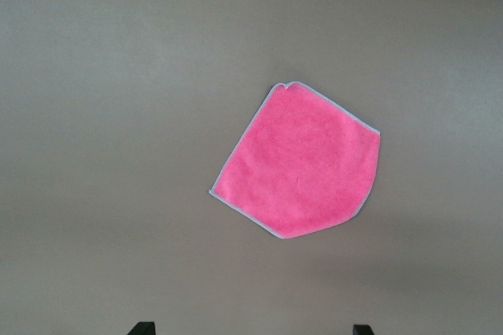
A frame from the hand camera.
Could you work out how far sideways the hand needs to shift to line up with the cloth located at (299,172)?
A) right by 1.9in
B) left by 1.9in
A)
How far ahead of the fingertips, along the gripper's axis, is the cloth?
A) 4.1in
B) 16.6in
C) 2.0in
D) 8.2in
B)
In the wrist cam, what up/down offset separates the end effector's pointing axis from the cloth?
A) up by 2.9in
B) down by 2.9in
A)
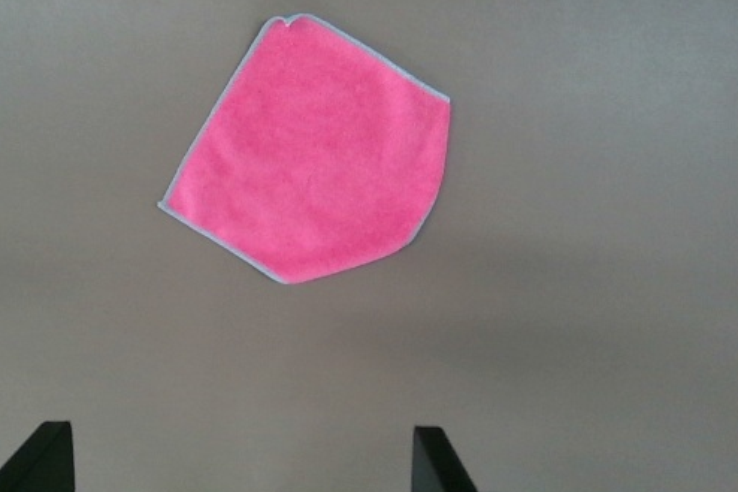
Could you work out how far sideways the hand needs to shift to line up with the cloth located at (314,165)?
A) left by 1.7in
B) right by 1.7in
B)
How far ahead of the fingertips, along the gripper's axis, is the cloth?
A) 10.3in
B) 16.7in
B)
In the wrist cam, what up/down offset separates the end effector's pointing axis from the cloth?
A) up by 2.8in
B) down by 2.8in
A)
